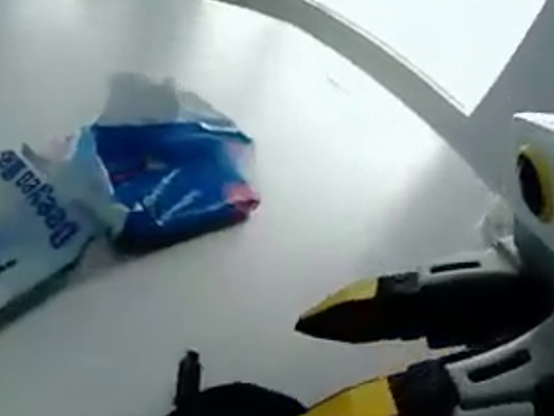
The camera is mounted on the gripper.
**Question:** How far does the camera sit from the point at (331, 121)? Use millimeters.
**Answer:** 570 mm

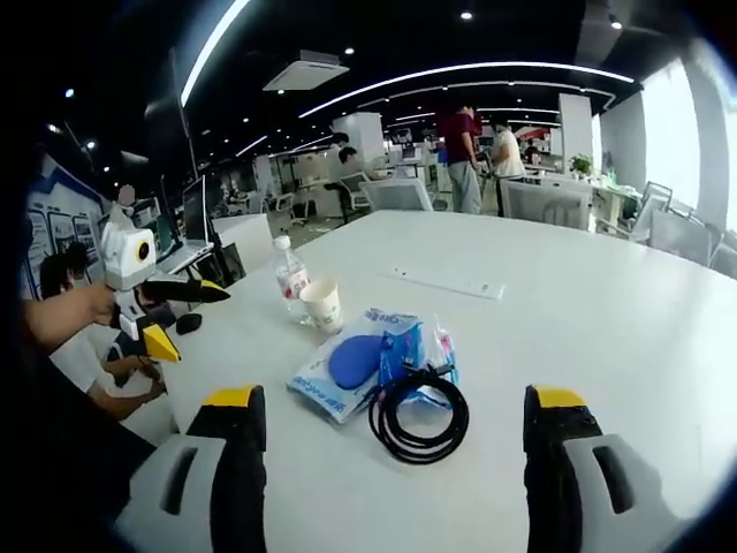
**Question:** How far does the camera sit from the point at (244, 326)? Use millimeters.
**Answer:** 492 mm

